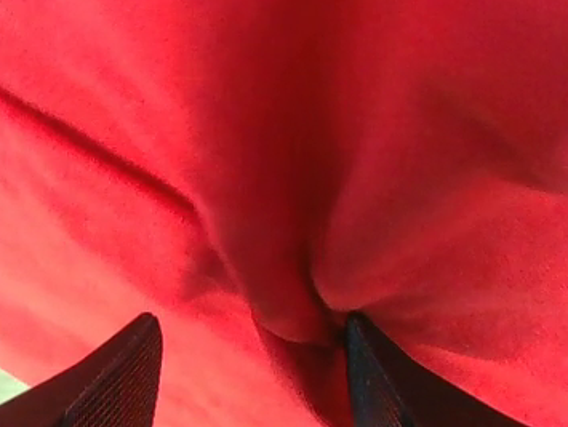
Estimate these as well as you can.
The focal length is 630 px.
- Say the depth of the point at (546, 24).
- 9.0 centimeters.
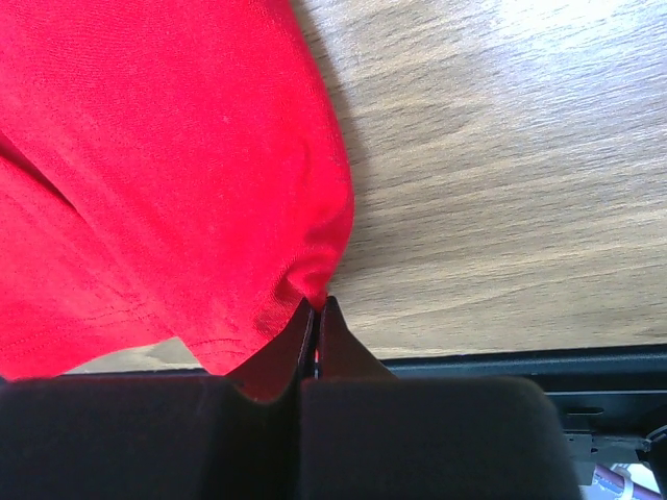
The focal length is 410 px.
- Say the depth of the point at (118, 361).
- 24.4 centimeters.
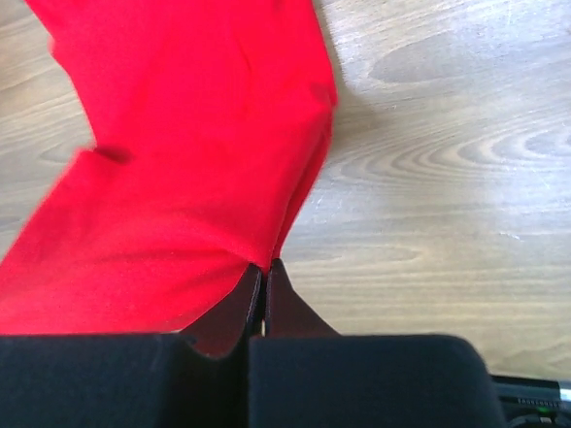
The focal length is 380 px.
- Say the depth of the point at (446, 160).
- 27.7 centimeters.
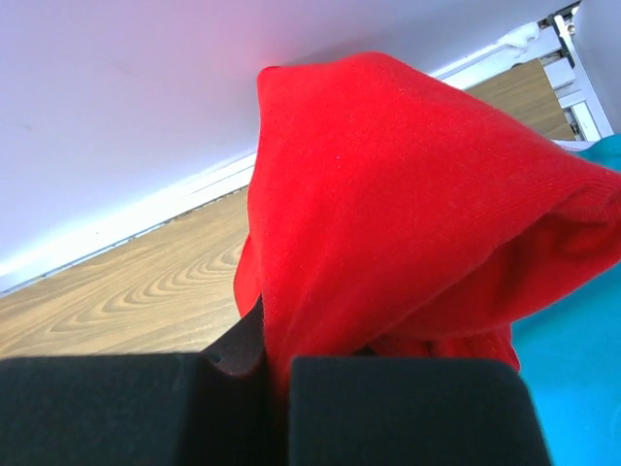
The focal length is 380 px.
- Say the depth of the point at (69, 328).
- 45.9 centimeters.
